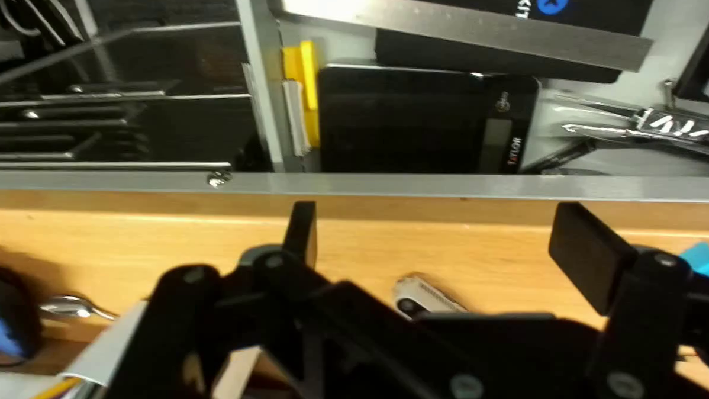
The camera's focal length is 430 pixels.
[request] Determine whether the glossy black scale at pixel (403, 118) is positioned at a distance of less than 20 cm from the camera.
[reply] No
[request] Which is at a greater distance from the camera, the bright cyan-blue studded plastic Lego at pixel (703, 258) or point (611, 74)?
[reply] Point (611, 74)
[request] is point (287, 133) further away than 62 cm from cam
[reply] No
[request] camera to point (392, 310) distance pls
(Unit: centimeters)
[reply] 9 cm
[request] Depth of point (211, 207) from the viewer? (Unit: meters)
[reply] 0.35 m
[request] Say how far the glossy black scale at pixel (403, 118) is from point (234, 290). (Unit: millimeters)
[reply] 321 mm
